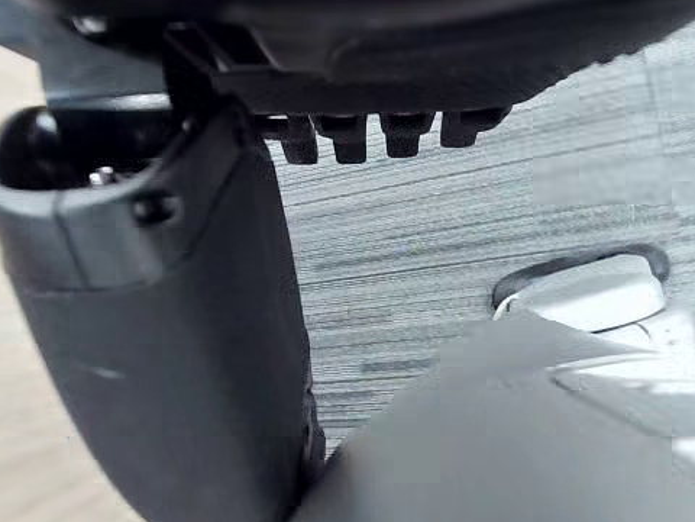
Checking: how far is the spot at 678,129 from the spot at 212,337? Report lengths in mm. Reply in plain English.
The Euclidean distance from the spot at 678,129 to the spot at 212,337 measures 605 mm.
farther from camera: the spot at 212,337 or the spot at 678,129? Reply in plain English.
Between the spot at 212,337 and the spot at 678,129, the one lying at greater depth is the spot at 678,129.
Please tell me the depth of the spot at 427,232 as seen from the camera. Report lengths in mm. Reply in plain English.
The camera's distance to the spot at 427,232 comes out to 574 mm.
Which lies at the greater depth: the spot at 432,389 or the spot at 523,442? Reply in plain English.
Seen from the camera, of the spot at 432,389 and the spot at 523,442 the further one is the spot at 432,389.
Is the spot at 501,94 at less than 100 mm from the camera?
yep
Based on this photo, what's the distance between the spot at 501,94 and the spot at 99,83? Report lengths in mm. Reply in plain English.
The distance of the spot at 501,94 from the spot at 99,83 is about 56 mm.
